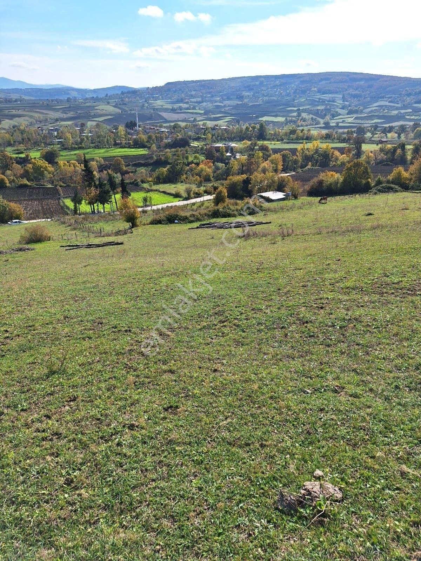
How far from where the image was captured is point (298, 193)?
6606 cm

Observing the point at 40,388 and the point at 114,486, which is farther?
the point at 40,388

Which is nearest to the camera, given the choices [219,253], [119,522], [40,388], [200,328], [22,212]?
[119,522]

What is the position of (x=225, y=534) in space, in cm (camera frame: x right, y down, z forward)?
(28, 483, 564)

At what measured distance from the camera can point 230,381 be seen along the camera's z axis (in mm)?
9688

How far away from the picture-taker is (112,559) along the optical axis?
5.41 metres

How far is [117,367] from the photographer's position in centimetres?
1084

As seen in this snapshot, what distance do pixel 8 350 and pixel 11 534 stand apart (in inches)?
323

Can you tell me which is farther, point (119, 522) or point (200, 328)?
point (200, 328)

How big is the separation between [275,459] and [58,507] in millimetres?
4887

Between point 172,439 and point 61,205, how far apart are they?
3258 inches

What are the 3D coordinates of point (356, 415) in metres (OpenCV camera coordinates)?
(3.92, 3.61, 7.93)

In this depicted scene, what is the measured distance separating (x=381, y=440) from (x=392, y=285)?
9315 millimetres

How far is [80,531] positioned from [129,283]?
574 inches

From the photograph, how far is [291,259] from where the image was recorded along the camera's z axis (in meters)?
20.5

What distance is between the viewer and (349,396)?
28.1 ft

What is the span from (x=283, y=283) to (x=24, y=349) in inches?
509

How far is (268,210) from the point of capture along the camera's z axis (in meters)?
51.0

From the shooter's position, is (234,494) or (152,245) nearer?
(234,494)

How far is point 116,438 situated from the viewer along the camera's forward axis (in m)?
7.96

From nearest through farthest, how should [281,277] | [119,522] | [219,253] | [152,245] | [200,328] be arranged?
[119,522]
[200,328]
[281,277]
[219,253]
[152,245]

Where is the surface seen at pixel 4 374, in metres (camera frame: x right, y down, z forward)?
(-7.59, 3.45, 10.91)

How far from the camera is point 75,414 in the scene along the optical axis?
8820 millimetres
